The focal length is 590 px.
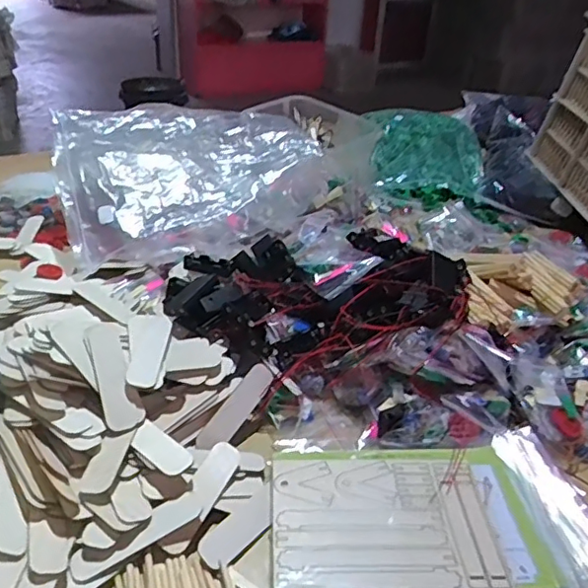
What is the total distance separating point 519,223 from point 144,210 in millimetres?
628

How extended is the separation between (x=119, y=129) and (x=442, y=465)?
2.139 feet

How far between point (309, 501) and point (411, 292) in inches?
10.12

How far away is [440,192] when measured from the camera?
42.33 inches

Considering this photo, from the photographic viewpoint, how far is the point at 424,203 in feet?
3.51

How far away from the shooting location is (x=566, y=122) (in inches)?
41.52

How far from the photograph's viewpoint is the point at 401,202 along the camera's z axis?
1.07 m

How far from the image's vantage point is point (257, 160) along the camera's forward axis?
0.88m

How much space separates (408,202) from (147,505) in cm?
76.5

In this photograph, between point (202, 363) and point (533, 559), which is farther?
point (202, 363)

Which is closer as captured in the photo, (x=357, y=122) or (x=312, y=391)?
(x=312, y=391)

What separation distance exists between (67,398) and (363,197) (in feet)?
1.98

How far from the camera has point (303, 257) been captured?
27.54 inches

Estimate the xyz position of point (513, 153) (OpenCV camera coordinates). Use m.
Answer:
(0.426, -0.273, 1.143)

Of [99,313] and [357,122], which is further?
[357,122]

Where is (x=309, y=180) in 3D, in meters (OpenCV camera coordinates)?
(0.025, -0.184, 0.950)

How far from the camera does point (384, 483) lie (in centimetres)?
51.4

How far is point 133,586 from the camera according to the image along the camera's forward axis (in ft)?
1.44

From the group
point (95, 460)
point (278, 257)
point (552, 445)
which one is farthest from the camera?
point (278, 257)

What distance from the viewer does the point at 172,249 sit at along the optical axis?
2.728 ft

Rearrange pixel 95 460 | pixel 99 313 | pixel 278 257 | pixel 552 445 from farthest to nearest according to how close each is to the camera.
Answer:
pixel 278 257, pixel 99 313, pixel 552 445, pixel 95 460

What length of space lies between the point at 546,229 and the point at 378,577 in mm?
740

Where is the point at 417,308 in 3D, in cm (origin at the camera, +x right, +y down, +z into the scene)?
(13.4, 1.6, 63.9)
